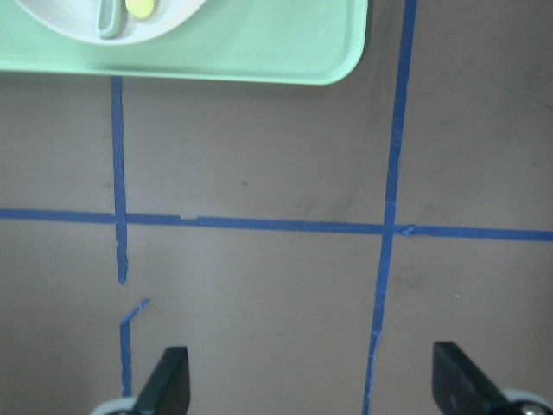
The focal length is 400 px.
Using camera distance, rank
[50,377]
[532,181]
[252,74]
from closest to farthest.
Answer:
[252,74] → [532,181] → [50,377]

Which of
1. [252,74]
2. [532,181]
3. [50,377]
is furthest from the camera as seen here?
[50,377]

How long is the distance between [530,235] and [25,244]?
1.519 ft

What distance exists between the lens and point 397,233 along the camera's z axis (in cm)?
36.5

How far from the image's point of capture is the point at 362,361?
15.53 inches

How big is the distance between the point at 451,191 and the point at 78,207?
0.334 meters

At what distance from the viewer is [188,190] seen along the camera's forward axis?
14.06 inches

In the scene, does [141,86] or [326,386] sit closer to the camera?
[141,86]

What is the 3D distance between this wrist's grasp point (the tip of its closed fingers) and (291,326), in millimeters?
233

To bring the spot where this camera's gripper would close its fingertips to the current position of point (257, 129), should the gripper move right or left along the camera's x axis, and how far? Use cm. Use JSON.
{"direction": "left", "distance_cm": 3.0}

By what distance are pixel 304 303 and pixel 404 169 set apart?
0.154 metres

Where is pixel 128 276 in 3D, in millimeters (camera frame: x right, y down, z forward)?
(-140, 63, 376)

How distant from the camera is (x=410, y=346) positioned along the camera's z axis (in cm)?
39.1

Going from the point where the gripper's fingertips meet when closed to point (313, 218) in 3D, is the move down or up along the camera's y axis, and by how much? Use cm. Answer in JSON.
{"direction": "up", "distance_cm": 4.9}

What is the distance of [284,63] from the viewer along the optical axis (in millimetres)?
329

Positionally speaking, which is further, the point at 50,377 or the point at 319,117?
the point at 50,377

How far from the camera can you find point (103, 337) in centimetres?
39.0

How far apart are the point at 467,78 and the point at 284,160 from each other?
16.8cm

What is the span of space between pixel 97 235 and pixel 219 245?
0.369ft

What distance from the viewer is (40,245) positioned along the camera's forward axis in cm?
36.9

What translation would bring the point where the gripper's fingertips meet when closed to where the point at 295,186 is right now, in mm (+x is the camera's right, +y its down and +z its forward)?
(3, -78, 195)

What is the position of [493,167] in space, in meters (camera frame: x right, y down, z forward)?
(0.190, -0.036, 0.351)

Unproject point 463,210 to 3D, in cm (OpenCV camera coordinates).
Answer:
(16.7, 0.1, 36.0)

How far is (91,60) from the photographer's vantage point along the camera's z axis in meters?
0.328

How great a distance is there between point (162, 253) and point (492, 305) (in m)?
0.316

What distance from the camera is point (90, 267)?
1.227 ft

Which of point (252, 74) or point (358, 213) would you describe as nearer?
point (252, 74)
